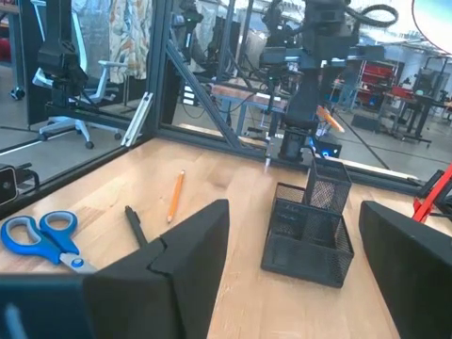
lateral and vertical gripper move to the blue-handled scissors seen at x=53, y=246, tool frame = 24.8cm to the left, 14.8cm down
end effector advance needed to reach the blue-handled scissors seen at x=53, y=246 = 19.3cm
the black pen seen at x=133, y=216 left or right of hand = left
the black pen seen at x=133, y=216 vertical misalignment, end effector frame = 16.0cm down
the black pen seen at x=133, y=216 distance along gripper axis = 28.3cm
